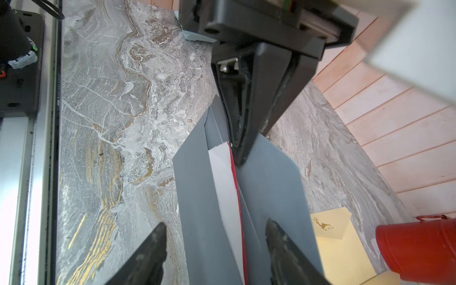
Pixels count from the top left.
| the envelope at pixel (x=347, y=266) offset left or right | right by 22.5 cm |
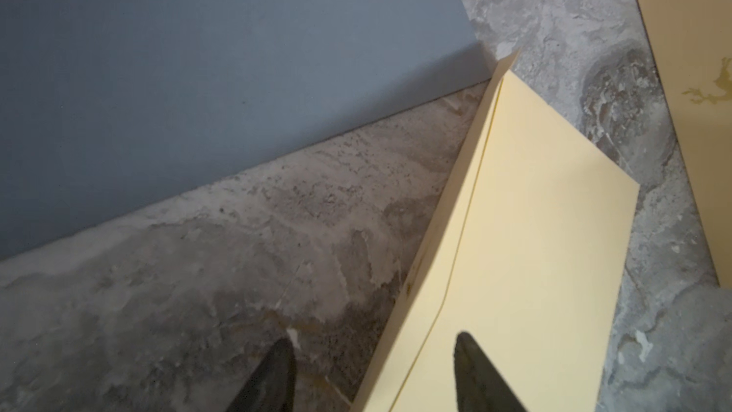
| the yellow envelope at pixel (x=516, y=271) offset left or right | right by 6.2 cm |
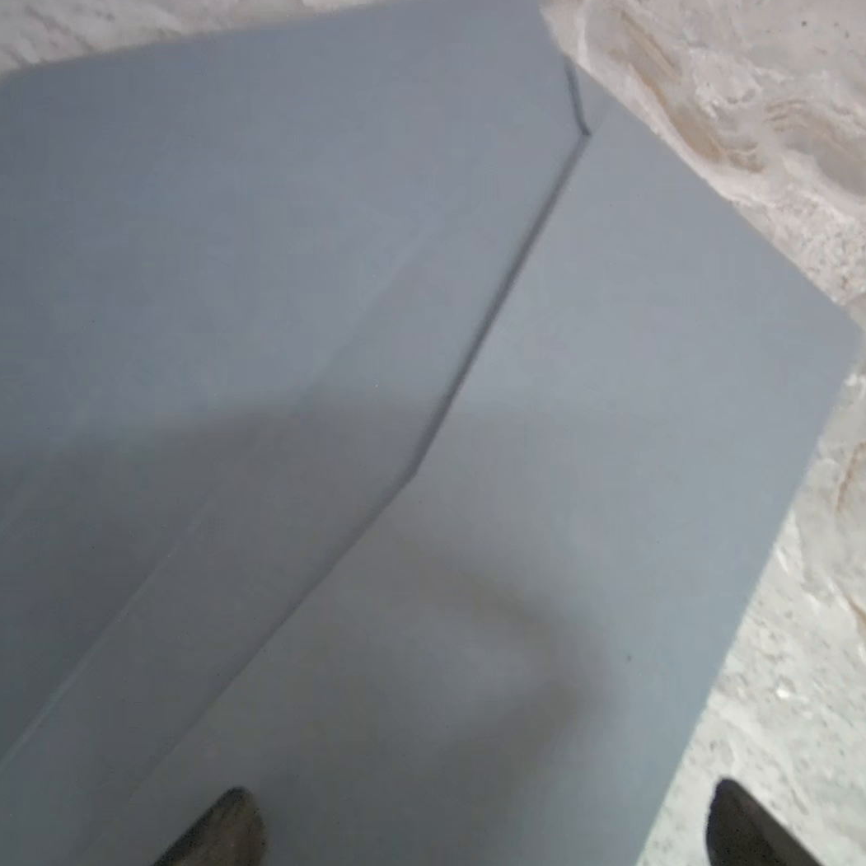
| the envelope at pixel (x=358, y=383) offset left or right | left by 2.6 cm |
